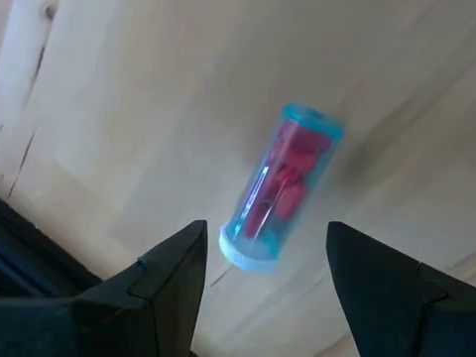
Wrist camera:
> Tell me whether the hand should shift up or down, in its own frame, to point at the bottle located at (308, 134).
Up.
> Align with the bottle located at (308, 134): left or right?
Right.
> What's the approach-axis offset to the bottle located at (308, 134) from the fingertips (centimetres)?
2.3 centimetres.
